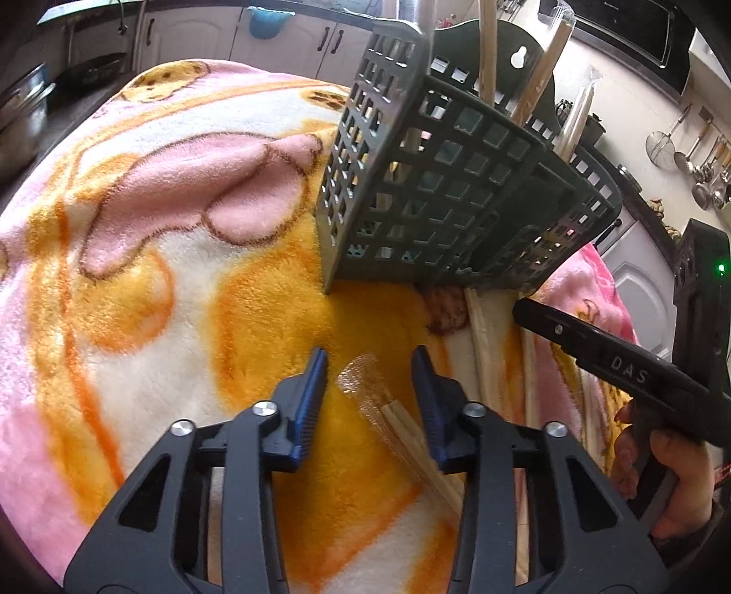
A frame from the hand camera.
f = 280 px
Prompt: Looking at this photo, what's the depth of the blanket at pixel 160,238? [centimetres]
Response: approx. 11.6 centimeters

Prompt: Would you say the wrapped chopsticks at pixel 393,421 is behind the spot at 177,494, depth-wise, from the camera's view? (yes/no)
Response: yes

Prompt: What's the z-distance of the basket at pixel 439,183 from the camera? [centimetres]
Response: approx. 10.0 centimeters

